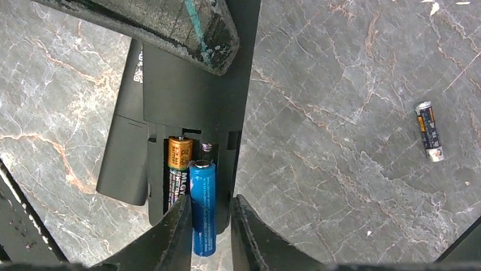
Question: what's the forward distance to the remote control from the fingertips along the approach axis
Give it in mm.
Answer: 13 mm

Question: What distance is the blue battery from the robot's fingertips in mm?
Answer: 11 mm

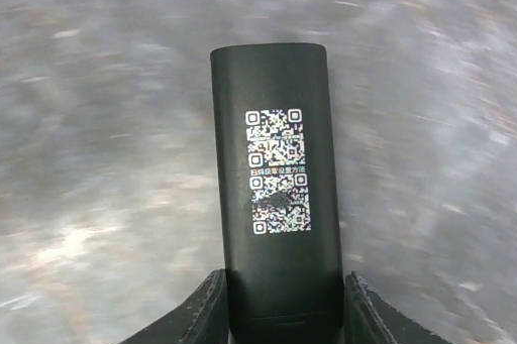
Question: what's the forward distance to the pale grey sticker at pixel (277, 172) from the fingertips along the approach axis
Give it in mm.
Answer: 23 mm

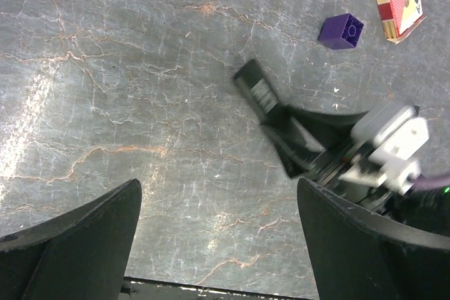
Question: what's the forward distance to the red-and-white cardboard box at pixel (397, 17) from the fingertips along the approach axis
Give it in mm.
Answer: 329 mm

